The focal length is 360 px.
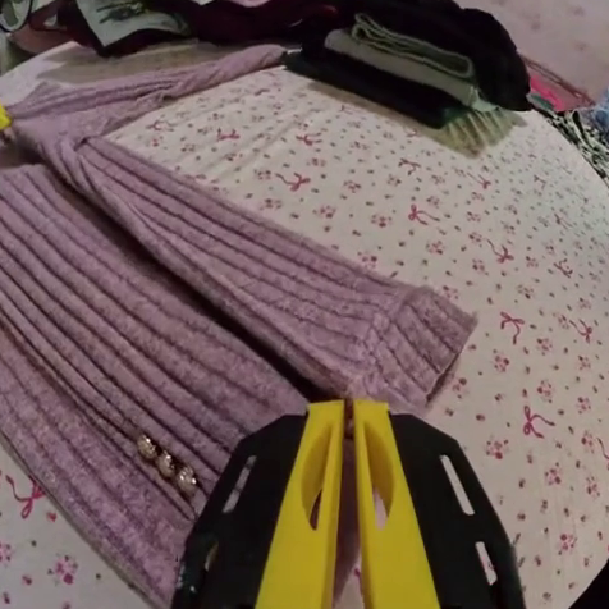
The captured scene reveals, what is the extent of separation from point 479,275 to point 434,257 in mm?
42

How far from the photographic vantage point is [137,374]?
0.176 m

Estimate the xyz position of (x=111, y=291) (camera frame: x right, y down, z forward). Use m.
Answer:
(-0.116, -0.013, 0.205)

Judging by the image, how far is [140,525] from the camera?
0.136m

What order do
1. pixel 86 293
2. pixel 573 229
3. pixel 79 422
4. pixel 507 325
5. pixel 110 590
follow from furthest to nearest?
pixel 573 229, pixel 507 325, pixel 86 293, pixel 79 422, pixel 110 590

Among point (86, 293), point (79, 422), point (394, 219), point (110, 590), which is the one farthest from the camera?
point (394, 219)

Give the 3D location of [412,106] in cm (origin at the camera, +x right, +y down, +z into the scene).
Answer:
(12.9, -26.3, 43.1)

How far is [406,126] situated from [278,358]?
376 mm

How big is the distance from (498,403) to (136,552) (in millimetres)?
234

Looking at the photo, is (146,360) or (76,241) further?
(76,241)

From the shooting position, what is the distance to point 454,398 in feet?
0.693

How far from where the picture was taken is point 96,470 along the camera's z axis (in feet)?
0.494

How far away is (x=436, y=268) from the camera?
0.279 m

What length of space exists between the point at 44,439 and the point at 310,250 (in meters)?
0.198

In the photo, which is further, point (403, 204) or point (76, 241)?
point (403, 204)

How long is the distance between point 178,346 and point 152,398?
0.031 m

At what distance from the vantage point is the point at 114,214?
24.5 cm

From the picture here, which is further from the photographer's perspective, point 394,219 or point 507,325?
point 394,219

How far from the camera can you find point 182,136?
1.150ft

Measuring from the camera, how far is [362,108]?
0.437m

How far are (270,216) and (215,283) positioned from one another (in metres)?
0.095

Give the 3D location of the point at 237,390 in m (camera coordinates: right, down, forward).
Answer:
(-0.033, 0.041, 0.170)

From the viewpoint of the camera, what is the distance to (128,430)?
6.34 inches
